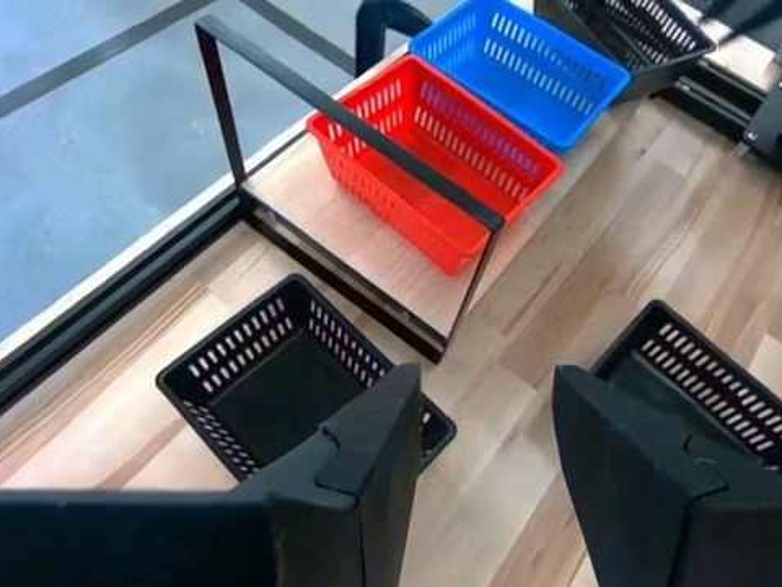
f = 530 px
**Question:** Quick one: left or right to back the gripper off from the blue basket near 533,72? Format: JSON
**Answer:** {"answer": "left"}

**Question:** Please say which way the black basket near 261,382 must be moved horizontally for it to be centred in this photo. Format: JSON
**Answer:** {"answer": "right"}

**Question:** Moving the red basket near 417,106 horizontally to reach the black basket near 261,382: right or left? Format: JSON
**Answer:** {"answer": "left"}

**Question:** Is advancing the gripper 600 mm enough to take its fingertips past the black basket near 261,382? Format: JSON
**Answer:** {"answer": true}

**Question:** The black basket near 261,382 remains still. In the picture, must the blue basket near 533,72 travel down or up to get to it? Format: JSON
**Answer:** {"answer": "down"}

**Question:** To get to the black basket near 261,382, what vertical direction in the photo does the red basket near 417,106 need to move in? Format: JSON
**Answer:** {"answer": "down"}

